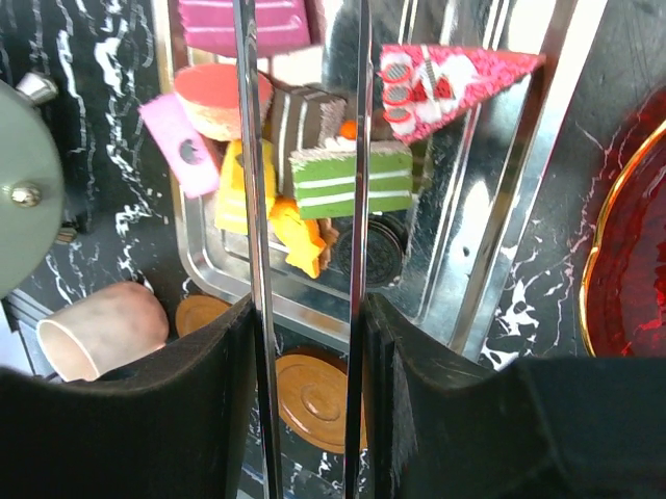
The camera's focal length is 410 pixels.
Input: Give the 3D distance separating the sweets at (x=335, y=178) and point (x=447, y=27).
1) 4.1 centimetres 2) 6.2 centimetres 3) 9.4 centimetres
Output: 3) 9.4 centimetres
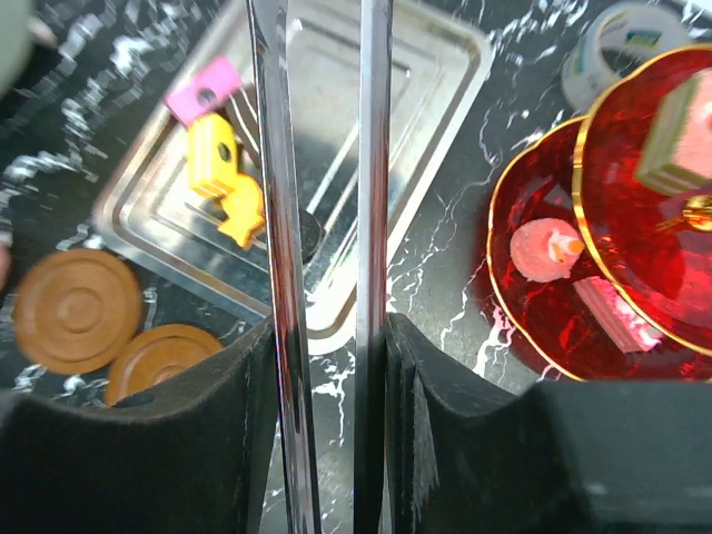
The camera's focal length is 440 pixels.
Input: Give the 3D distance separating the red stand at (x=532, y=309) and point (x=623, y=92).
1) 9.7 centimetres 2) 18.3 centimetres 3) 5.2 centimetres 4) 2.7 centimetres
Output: 2) 18.3 centimetres
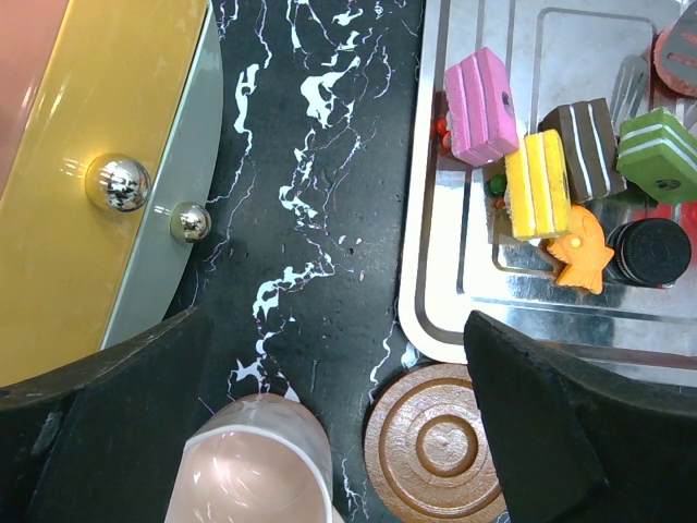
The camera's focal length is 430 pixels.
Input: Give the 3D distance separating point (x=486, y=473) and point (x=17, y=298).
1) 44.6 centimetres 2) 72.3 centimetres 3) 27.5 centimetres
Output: 3) 27.5 centimetres
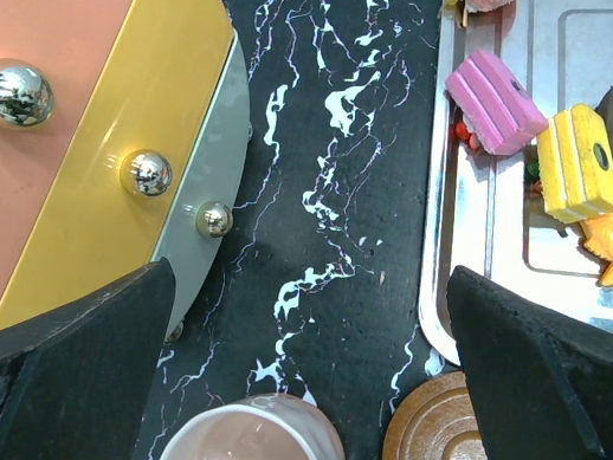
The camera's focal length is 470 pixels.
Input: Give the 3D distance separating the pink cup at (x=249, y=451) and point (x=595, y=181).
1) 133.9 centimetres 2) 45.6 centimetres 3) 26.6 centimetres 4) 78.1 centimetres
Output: 3) 26.6 centimetres
